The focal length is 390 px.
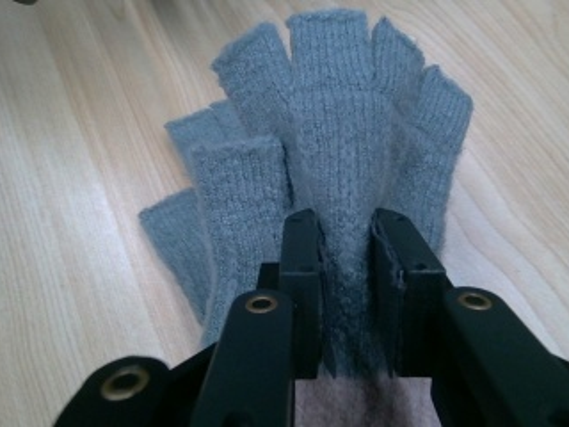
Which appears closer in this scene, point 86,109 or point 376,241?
point 376,241

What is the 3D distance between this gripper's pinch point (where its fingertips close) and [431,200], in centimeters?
4.4

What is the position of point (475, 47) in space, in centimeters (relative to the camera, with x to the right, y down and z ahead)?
(11.0, -9.5, 21.3)

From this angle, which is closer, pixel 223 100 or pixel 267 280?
pixel 267 280

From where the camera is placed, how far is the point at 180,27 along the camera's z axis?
0.227 m

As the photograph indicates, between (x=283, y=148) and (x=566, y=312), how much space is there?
14.9 centimetres

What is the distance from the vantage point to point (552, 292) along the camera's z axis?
0.167 meters

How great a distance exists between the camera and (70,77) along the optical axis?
8.57 inches

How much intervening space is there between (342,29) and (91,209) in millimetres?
141

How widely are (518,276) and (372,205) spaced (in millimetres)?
111

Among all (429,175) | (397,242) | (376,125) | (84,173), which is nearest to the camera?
(397,242)

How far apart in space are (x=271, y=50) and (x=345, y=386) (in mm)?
104

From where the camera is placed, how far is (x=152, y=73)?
8.51 inches

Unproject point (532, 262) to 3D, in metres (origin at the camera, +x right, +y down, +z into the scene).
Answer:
(0.116, 0.023, 0.172)

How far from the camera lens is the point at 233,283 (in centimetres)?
11.5

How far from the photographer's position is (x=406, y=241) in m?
0.082

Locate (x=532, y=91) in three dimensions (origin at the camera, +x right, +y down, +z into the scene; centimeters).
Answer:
(13.6, -6.7, 20.2)

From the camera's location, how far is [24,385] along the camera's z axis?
0.165 m

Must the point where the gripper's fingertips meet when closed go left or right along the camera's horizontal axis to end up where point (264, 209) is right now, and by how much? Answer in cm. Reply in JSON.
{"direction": "left", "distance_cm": 2.2}

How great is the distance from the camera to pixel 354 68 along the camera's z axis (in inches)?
4.81

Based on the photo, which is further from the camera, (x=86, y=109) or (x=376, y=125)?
(x=86, y=109)

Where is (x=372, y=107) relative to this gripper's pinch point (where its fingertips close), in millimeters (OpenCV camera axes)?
(10, -38, 1)

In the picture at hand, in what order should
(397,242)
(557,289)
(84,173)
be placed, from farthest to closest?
(84,173)
(557,289)
(397,242)

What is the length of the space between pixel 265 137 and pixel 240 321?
0.222ft

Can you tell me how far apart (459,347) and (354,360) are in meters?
0.037

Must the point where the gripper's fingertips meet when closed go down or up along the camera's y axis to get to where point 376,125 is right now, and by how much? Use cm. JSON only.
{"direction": "up", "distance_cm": 3.2}

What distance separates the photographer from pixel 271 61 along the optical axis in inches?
5.01
